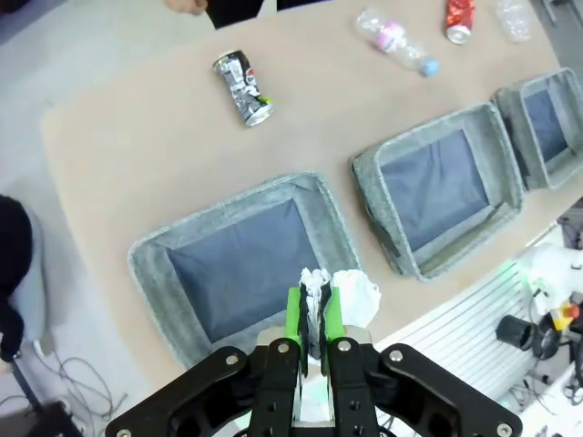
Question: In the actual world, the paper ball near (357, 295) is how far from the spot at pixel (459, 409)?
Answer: 8.1 centimetres.

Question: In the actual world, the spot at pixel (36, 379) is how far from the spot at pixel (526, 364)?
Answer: 217.6 centimetres.

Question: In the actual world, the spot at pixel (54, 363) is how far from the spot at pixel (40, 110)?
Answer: 125.8 centimetres.

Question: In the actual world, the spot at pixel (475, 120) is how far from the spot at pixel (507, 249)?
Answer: 27.8 centimetres.

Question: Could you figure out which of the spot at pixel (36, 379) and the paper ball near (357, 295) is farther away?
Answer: The spot at pixel (36, 379).

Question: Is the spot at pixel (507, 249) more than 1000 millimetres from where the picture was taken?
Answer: No.

